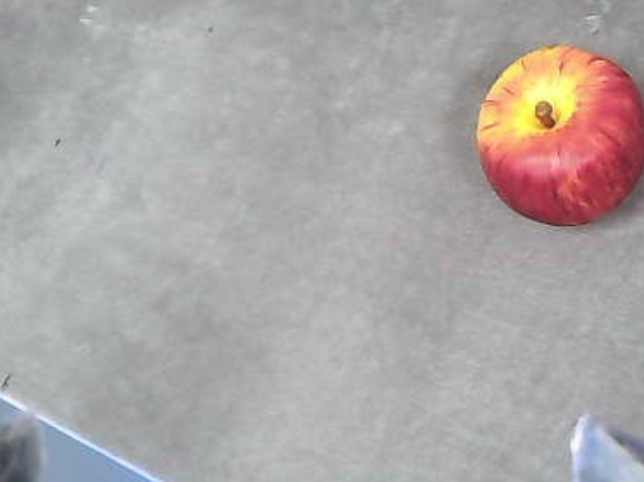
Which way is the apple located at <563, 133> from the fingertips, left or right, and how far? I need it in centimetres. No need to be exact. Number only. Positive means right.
+10
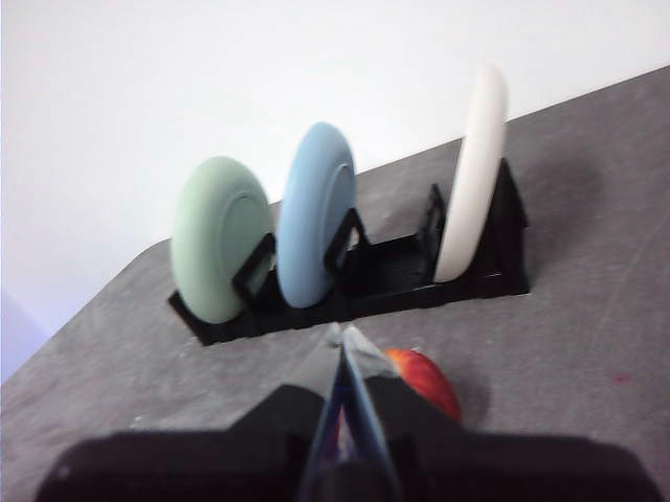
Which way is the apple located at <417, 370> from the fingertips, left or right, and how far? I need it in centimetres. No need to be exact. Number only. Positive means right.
+5
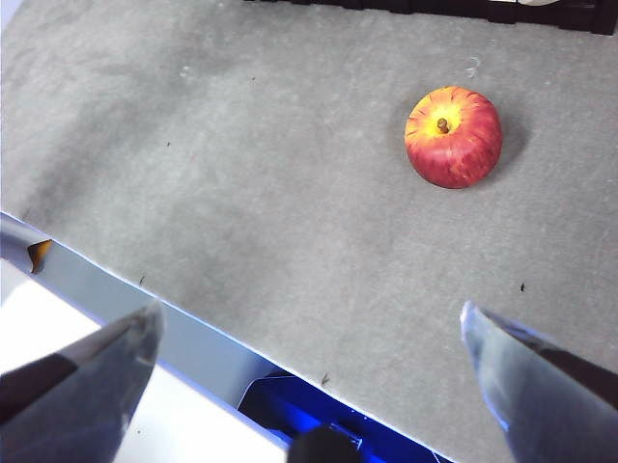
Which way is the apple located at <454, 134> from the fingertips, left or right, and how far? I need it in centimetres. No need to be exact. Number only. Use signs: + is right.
+10
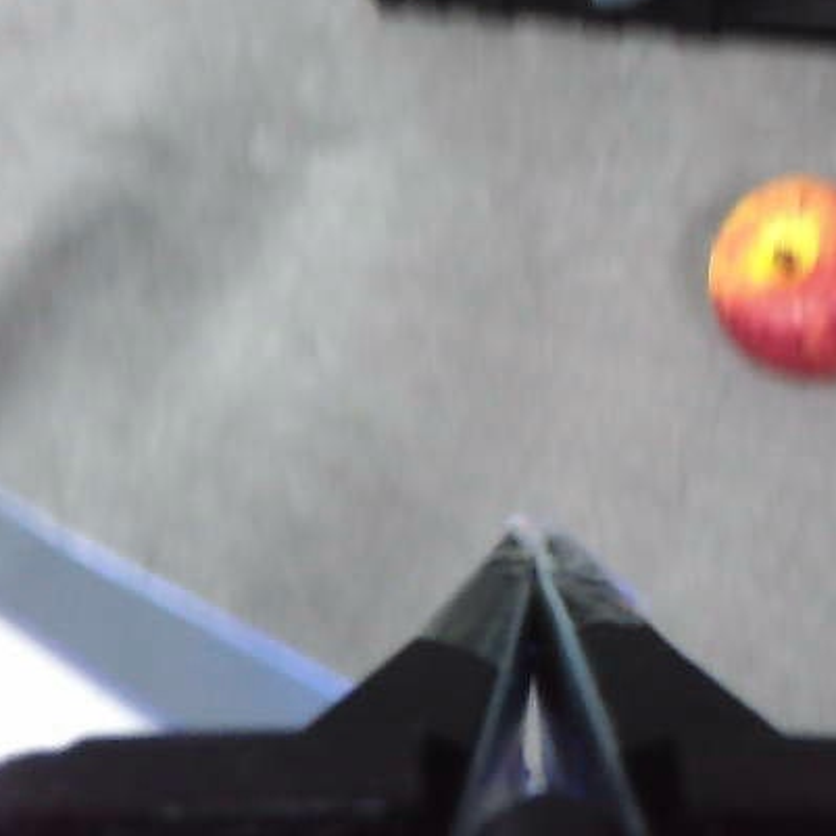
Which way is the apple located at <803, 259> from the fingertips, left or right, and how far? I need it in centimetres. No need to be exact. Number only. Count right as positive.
+10
